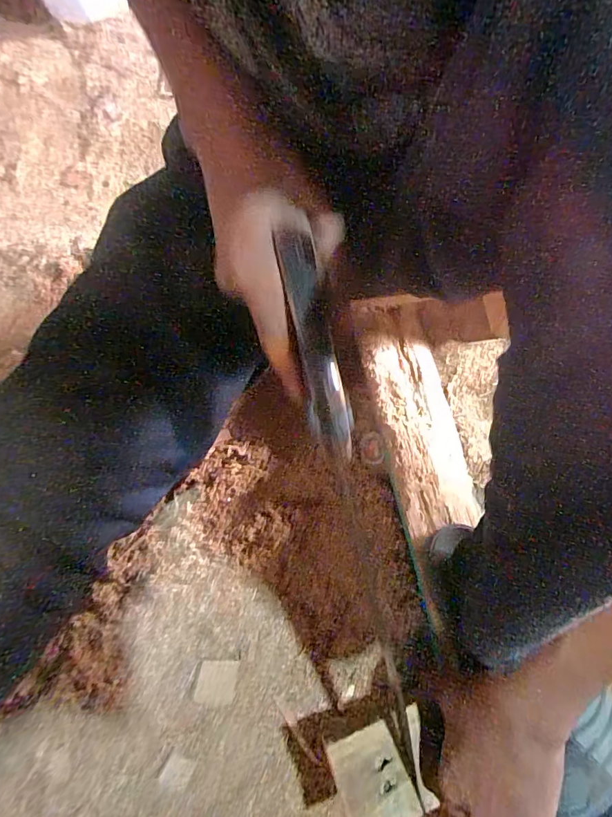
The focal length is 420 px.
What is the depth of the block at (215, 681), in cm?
43.7
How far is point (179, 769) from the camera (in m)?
0.40
